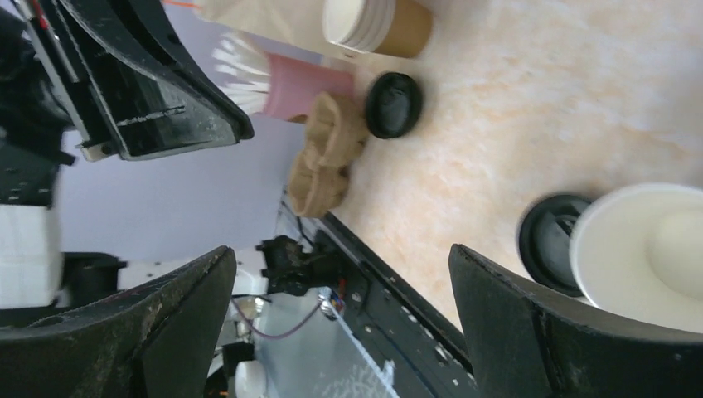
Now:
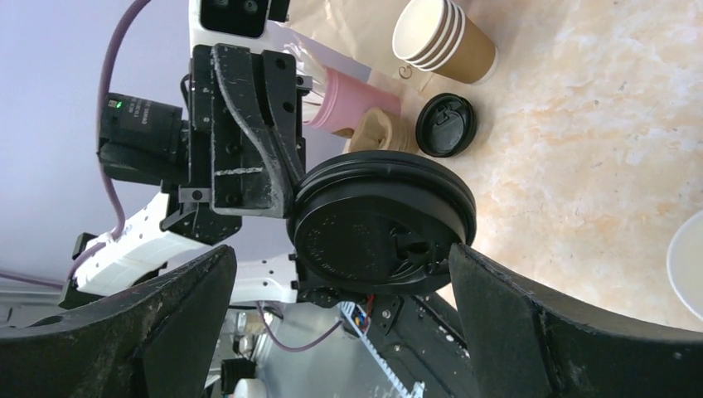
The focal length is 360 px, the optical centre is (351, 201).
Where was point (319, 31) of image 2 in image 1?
[249, 21]
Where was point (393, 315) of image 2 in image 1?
[362, 297]
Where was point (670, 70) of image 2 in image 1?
[595, 36]
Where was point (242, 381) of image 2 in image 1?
[241, 364]
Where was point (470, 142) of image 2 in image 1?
[416, 121]
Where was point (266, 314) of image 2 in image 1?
[257, 300]
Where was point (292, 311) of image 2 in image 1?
[277, 295]
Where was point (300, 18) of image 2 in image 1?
[224, 10]
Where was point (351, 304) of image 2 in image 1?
[326, 288]
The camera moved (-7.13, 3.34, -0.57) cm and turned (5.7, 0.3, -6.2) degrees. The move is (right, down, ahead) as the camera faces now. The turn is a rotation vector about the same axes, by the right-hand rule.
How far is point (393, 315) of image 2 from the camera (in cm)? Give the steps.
Same point in image 1: (362, 297)
Lens distortion: small
With the camera's turn undone = (362, 297) rotated by (-5.7, -0.3, 6.2) degrees = (348, 337)
Shift in x = 348 - 393 = -45 px
Pixels from centre = 348 - 351 = -3 px
Depth = (focal length * move right - pixels from centre * move ahead) / shift = (360 * (-7.13) - (-3) * (-0.57)) / (-45) = (-2566.8 - 1.71) / (-45) = -2568.51 / (-45) = 57.1 cm
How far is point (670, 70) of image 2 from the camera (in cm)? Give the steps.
Same point in image 1: (595, 36)
Lens distortion: small
With the camera's turn undone = (595, 36) rotated by (-5.7, -0.3, 6.2) degrees = (598, 104)
Shift in x = 598 - 670 = -72 px
Pixels from centre = 598 - 351 = 247 px
Depth = (focal length * move right - pixels from centre * move ahead) / shift = (360 * (-7.13) - 247 * (-0.57)) / (-72) = (-2566.8 - (-140.79)) / (-72) = -2426.01 / (-72) = 33.7 cm
